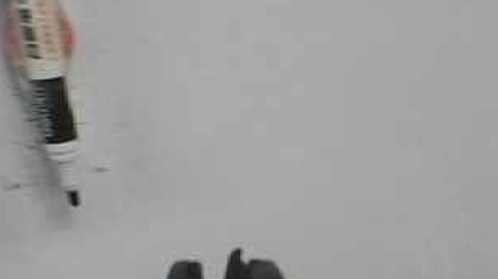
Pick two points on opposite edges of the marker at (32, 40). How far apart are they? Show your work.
Physical size ≈ 2.8 cm
Endpoints: (5, 44), (73, 35)
Size in the image = √((73 − 5)² + (44 − 35)²) = 69 px
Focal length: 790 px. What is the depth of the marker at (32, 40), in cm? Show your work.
Depth = focal length × physical size / size in the image = 790 × 2.8 / 69 = 32.1 cm
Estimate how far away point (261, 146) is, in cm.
37.7
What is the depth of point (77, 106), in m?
0.360
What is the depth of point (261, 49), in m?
0.366
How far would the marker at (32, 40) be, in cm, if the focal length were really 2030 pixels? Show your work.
Depth = focal length × physical size / size in the image = 2030 × 2.8 / 69 = 82.4 cm
